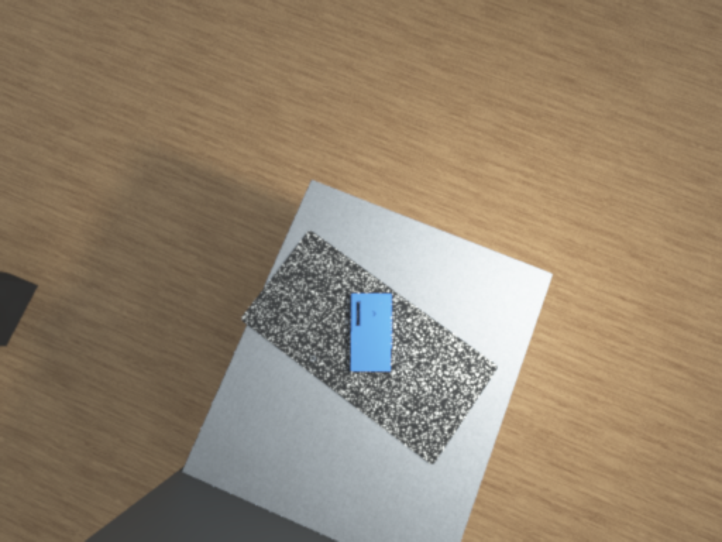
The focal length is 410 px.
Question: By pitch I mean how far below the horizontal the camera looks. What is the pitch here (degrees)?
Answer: About 82 degrees

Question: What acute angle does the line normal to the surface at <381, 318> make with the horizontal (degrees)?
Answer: About 89 degrees

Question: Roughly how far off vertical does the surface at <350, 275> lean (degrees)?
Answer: About 90 degrees

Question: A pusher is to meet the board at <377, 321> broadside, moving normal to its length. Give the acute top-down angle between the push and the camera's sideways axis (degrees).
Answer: About 2 degrees

